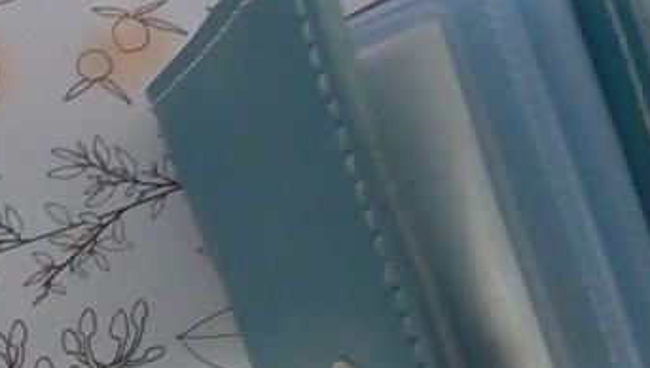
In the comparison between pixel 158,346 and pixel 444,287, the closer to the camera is pixel 444,287.
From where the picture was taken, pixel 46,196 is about 14.3 centimeters away.
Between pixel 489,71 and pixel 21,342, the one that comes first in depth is pixel 489,71.
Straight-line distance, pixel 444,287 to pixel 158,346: 7.1 centimeters.
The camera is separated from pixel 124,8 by 15.1 centimeters.
